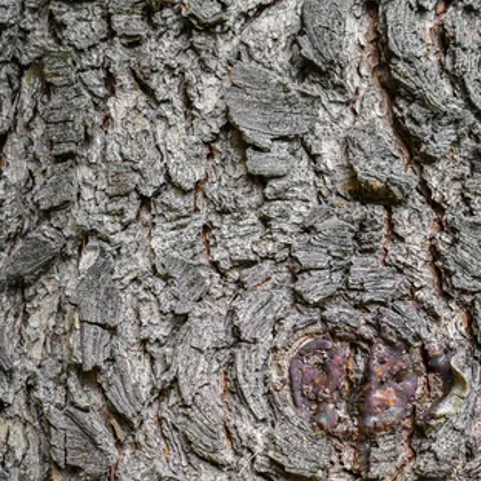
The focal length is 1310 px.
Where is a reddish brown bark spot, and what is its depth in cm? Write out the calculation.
Position in the image: (321, 381)
Edge pixels: (321, 336), (324, 429)
Size in the image = sqrt((324 - 321)^2 + (429 - 336)^2) = 93 px
Real size ≈ 4.8 cm
Distance = focal length * real size / size in the image = 1310 * 4.8 / 93 = 67.6 cm
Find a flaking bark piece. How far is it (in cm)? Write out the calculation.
Position in the image: (267, 105)
Edge pixels: (232, 82), (306, 131)
Size in the image = sqrt((306 - 232)^2 + (131 - 82)^2) = 89 px
Real size ≈ 4.7 cm
Distance = focal length * real size / size in the image = 1310 * 4.7 / 89 = 69.2 cm
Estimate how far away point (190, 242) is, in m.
0.689
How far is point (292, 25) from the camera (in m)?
0.697
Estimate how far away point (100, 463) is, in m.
0.685
